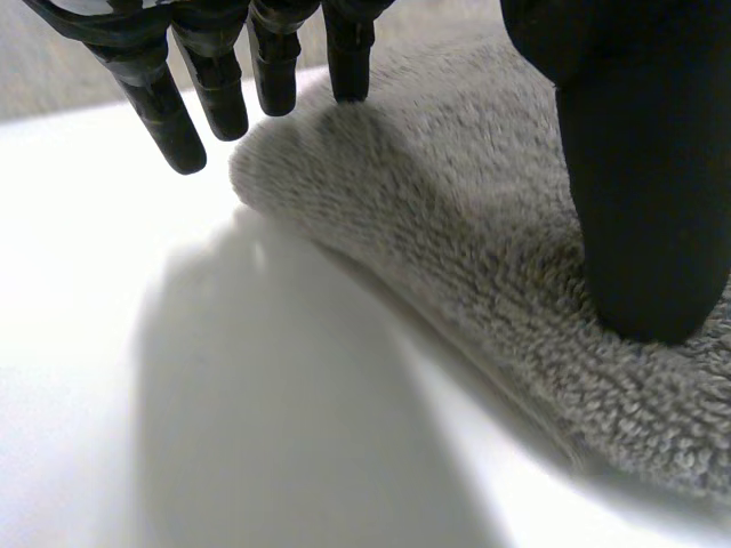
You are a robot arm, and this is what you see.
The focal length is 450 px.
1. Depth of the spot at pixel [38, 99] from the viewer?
In camera coordinates, the spot at pixel [38, 99] has a depth of 21.5 in.
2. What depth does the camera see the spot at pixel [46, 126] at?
Relative to the camera, the spot at pixel [46, 126] sits at a depth of 19.2 in.
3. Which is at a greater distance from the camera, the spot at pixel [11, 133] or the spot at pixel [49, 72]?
Between the spot at pixel [49, 72] and the spot at pixel [11, 133], the one that lies farther from the camera is the spot at pixel [49, 72].
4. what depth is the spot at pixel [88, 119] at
In camera coordinates, the spot at pixel [88, 119] has a depth of 19.6 in.
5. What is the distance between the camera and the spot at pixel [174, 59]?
The camera sees the spot at pixel [174, 59] at a depth of 22.5 in.
